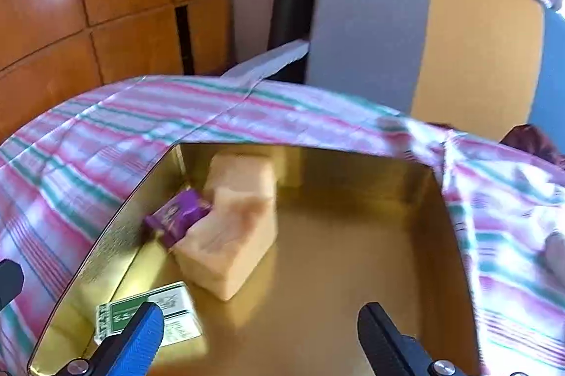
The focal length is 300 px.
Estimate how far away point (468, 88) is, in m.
0.673
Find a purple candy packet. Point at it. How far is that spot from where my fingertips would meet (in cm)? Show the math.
Where the fingertips would meet: at (262, 304), depth ≈ 12.9 cm
Purple candy packet: at (179, 216), depth ≈ 26.3 cm
Ahead = object depth − fingertip depth = 26.3 − 12.9 = 13.4 cm
Right of the fingertips ≈ -7.3 cm
Down from the fingertips ≈ -4.1 cm
Distance = √(ahead² + right² + down²) = √(13.4² + (-7.3)² + (-4.1)²) = 15.8 cm
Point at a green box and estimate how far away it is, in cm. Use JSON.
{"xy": [178, 302], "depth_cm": 19.3}
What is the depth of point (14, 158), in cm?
45.3
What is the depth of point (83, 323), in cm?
19.8
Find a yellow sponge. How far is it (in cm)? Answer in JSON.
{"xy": [237, 237], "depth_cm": 22.1}
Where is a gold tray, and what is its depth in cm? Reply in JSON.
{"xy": [439, 222], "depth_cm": 23.1}
